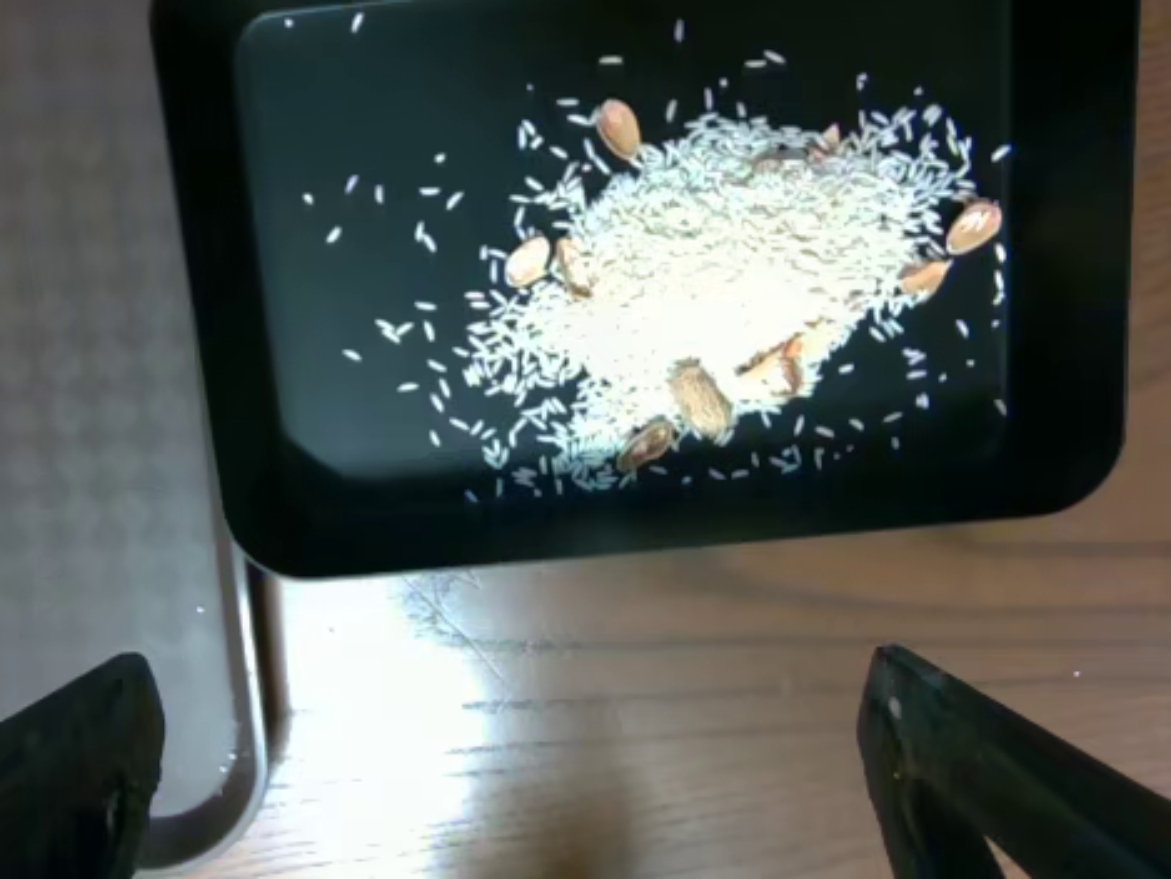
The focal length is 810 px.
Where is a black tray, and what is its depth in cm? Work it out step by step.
Position in the image: (310, 103)
Edges: (193, 278), (1127, 278)
Span in the image = 1127 - 193 = 934 px
True span ≈ 27.7 cm
Distance = focal length · true span / span in the image = 810 · 27.7 / 934 = 24.0 cm
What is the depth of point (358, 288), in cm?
27.1
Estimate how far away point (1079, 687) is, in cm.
29.8
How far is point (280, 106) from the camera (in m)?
0.262
